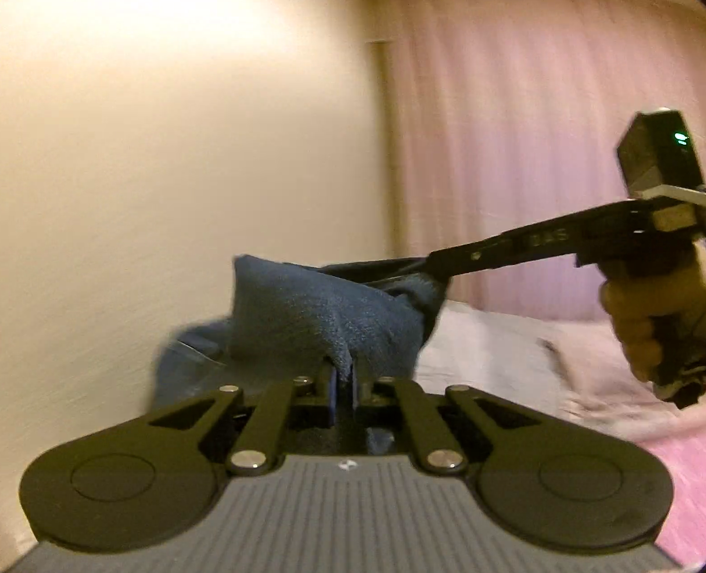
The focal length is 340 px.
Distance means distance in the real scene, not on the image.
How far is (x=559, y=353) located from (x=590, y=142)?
1.080 meters

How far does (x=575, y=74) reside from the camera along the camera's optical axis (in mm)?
1093

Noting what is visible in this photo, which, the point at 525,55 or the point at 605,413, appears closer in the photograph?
the point at 605,413

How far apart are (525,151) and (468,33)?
69.3 centimetres

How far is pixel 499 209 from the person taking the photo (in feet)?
4.727

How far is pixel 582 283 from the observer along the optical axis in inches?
52.58

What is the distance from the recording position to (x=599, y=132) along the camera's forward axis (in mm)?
1128

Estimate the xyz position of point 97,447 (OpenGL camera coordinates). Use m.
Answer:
(-0.057, -0.036, -0.051)

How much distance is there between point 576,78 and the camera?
109.7cm

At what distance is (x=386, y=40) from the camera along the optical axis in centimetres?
143.0

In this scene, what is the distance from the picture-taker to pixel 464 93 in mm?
1358

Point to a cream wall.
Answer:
[174, 152]

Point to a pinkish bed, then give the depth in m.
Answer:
[534, 354], 0.842 m

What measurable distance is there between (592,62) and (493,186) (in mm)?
942

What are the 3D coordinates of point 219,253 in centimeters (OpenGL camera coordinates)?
(-31.1, 7.6, -73.2)

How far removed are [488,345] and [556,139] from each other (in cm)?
108.2

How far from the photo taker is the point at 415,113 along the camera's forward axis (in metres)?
1.486

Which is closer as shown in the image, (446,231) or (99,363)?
(99,363)

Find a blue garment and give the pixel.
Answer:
(318,310)
